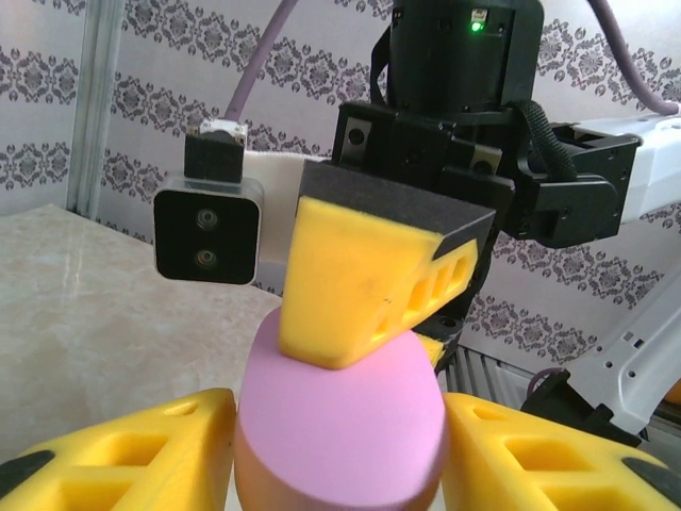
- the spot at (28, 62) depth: 585 mm
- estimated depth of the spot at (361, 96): 637 mm
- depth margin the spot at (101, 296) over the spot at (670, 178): 278 mm
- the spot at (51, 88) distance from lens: 636 mm
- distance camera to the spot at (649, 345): 349 mm
